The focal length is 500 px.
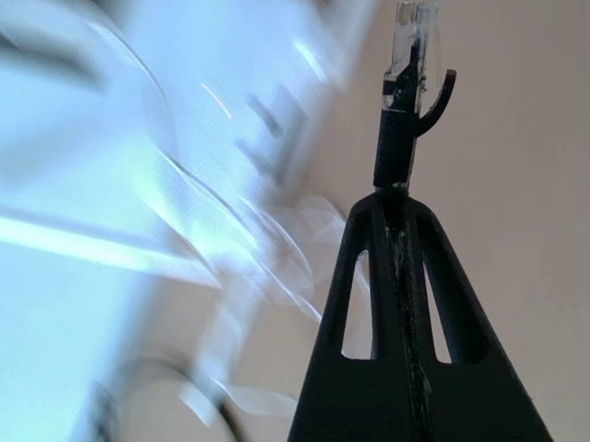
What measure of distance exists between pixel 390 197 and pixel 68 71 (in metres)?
0.318

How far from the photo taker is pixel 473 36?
0.266 meters

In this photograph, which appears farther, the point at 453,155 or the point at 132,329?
the point at 132,329

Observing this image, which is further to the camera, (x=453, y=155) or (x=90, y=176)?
(x=90, y=176)

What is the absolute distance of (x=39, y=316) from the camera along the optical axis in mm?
439

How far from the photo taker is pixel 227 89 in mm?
348

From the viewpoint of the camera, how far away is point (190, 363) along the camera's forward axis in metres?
0.440

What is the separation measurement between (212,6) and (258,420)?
0.306 metres

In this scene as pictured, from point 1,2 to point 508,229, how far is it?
32.4 cm

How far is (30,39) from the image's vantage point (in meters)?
0.339

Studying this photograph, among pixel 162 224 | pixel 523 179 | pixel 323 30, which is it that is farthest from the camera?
pixel 162 224

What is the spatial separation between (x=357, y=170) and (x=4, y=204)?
0.255 m

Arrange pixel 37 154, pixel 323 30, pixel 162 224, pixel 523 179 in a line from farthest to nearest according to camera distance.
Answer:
pixel 162 224 → pixel 37 154 → pixel 323 30 → pixel 523 179

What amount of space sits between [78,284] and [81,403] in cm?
14.6

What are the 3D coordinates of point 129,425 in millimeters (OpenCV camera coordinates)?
(-165, 207, 513)

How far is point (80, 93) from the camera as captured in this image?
37.4cm

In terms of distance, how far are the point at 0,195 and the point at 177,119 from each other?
0.440ft

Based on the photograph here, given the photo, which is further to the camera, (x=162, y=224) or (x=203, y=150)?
(x=162, y=224)

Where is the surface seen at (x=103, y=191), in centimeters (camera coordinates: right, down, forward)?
(-15.4, -2.3, 42.2)

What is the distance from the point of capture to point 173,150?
0.390 meters

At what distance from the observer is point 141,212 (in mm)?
453

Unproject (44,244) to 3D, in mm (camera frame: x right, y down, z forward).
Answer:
(-195, 19, 412)

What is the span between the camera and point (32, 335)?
443mm
